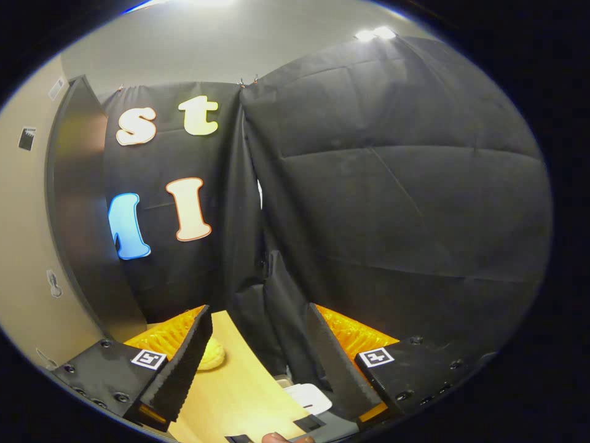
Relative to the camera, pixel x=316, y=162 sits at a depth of 24.9 inches.
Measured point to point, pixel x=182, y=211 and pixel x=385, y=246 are 31.9 inches apart.
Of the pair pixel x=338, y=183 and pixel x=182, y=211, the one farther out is pixel x=182, y=211.
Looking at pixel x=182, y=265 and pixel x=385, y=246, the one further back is pixel x=182, y=265.
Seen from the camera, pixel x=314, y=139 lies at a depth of 24.5 inches.
